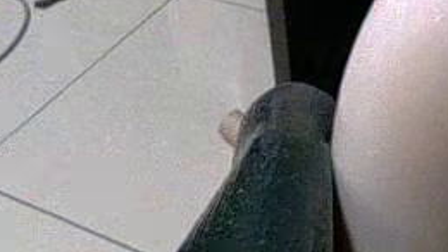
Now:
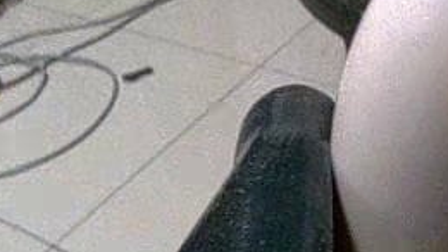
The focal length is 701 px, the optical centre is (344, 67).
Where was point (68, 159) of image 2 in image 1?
out of view
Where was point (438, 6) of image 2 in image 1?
moved
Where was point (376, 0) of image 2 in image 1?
on the gripper
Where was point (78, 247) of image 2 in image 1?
out of view
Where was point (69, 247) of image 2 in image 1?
out of view
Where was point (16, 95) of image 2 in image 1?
out of view
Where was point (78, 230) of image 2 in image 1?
out of view
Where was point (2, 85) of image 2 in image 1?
out of view
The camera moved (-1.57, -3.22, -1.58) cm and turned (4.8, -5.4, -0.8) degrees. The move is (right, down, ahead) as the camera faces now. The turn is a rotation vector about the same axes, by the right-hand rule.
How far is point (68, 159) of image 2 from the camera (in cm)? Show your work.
Match in image 1: out of view, so can't triangulate
Estimated depth ≈ 116.5 cm
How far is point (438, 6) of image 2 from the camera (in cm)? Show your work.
Match in image 1: it moved, so can't triangulate
Estimated depth ≈ 6.2 cm
